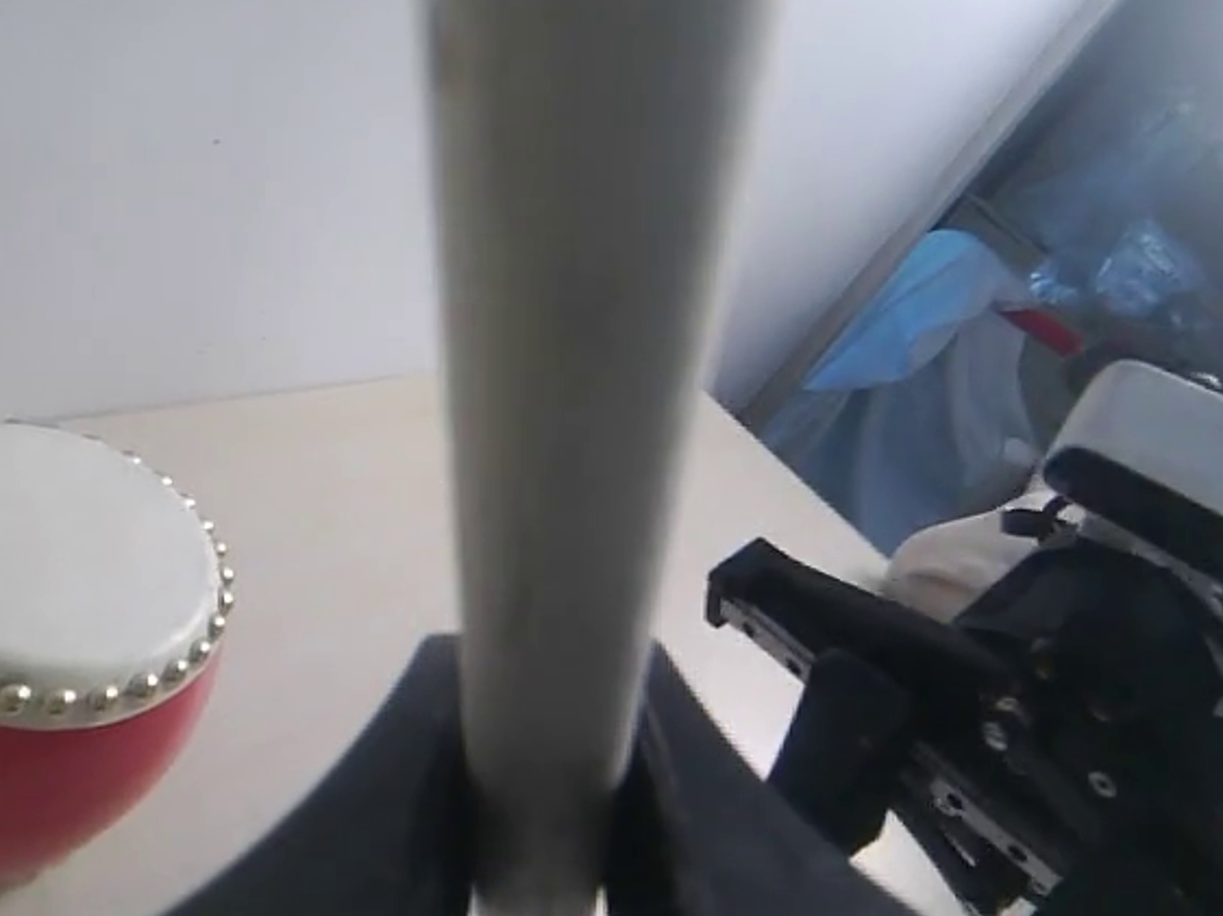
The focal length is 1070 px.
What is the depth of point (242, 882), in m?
0.07
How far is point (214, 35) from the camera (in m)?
0.45
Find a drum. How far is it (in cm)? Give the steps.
Location: (44, 597)
Edges: (40, 427), (40, 869)
Apparent span = 869 - 427 = 442 px
Actual span: about 14.3 cm
Depth = focal length * actual span / apparent span = 1070 * 14.3 / 442 = 34.6 cm
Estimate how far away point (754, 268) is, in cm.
118.1
